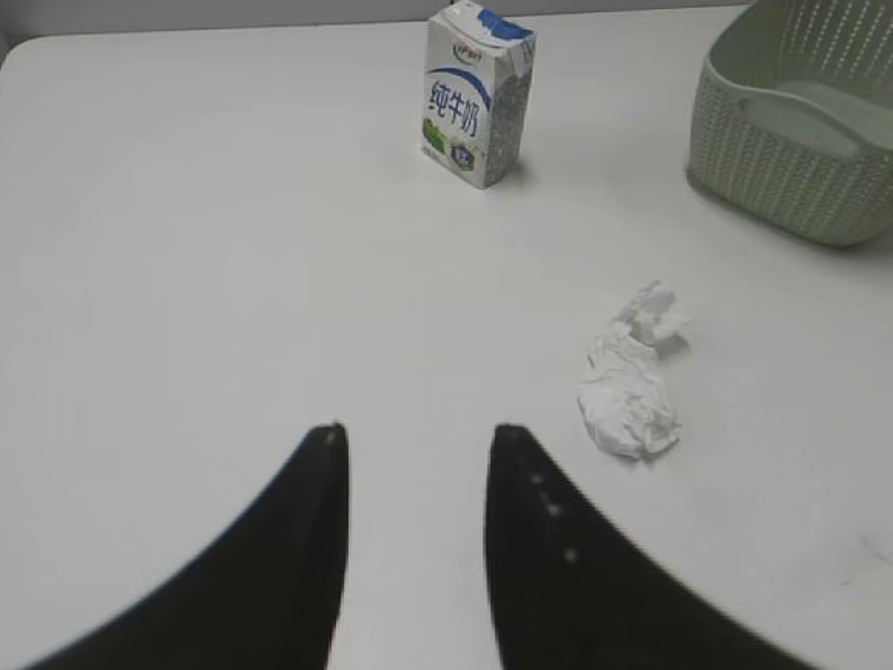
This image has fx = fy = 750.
Checking alignment with the basket @ x=770, y=142: does the arm go left or right?
Right.

In the approach direction, what's the distance between the fingertips and the basket @ x=770, y=142?
About 352mm.

